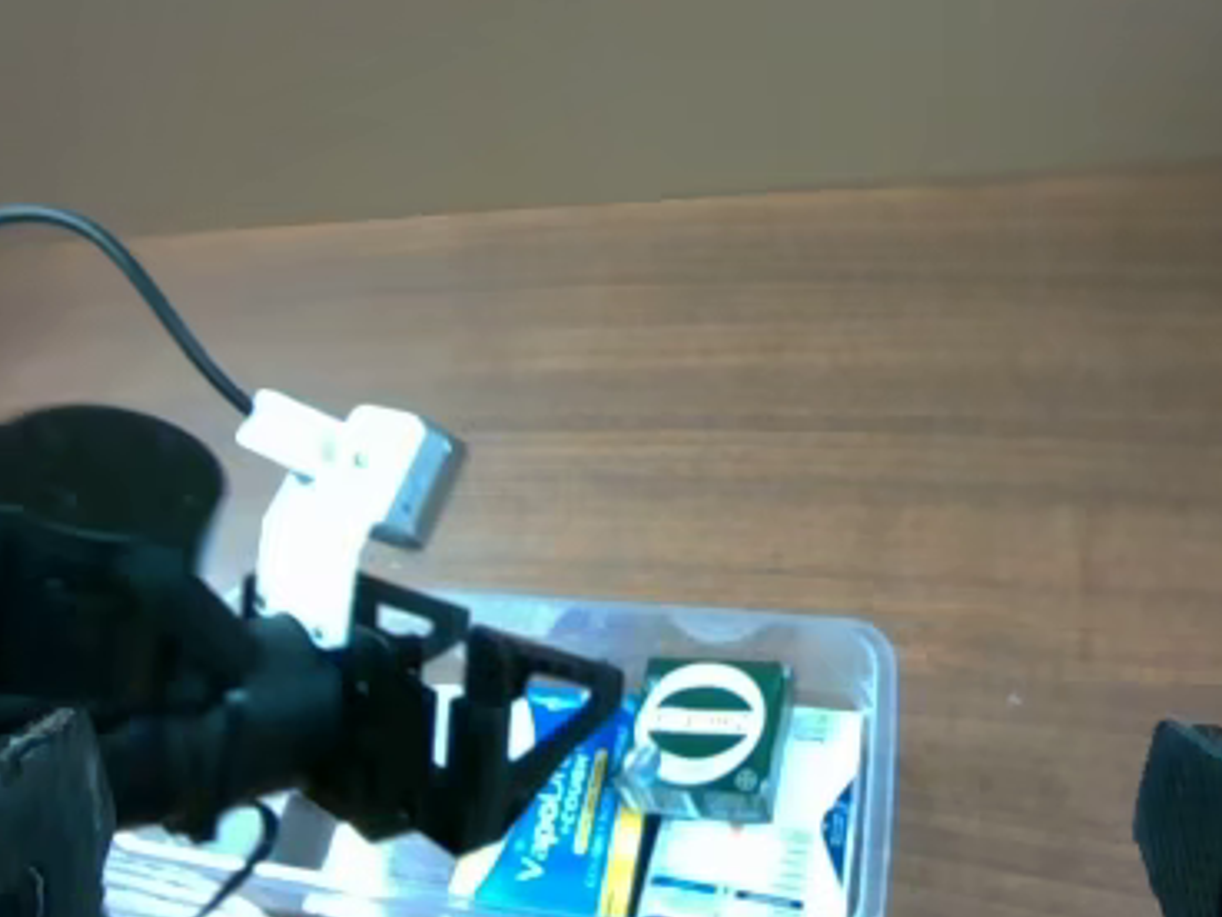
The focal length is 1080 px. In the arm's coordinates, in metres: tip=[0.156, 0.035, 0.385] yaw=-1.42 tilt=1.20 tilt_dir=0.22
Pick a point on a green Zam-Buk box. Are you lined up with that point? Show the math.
Green Zam-Buk box: pixel (702, 769)
Spot straight below the gripper: below the image
Offset right in the image ≈ -0.041 m
Offset up in the image ≈ 0.146 m
Image right, in the arm's axes = (cos(yaw), sin(yaw)) = (cos(-1.42), sin(-1.42)) = (0.150, -0.989)
Image up, in the arm's axes = (-sin(yaw), cos(yaw)) = (0.989, 0.150)
Move = offset right × image right + offset up × image up = -0.041 × (0.150, -0.989) + 0.146 × (0.989, 0.150) = (0.138, 0.062) m
Goal = tip + move = (0.156, 0.035) + (0.138, 0.062) = (0.294, 0.097) m
Length of the move = √(0.138² + 0.062²) = 0.151 m
Lined up (within 0.02 m)? 0.151 ≥ 0.02, so no
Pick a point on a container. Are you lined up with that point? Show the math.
Container: pixel (370, 888)
Spot straight below the gripper: below the image
Offset right in the image ≈ -0.194 m
Offset up in the image ≈ 0.121 m
Image right, in the arm's axes = (cos(yaw), sin(yaw)) = (cos(-1.42), sin(-1.42)) = (0.150, -0.989)
Image up, in the arm's axes = (-sin(yaw), cos(yaw)) = (0.989, 0.150)
Move = offset right × image right + offset up × image up = -0.194 × (0.150, -0.989) + 0.121 × (0.989, 0.150) = (0.091, 0.210) m
Goal = tip + move = (0.156, 0.035) + (0.091, 0.210) = (0.247, 0.245) m
Length of the move = √(0.091² + 0.210²) = 0.229 m
Lined up (within 0.02 m)? 0.229 ≥ 0.02, so no
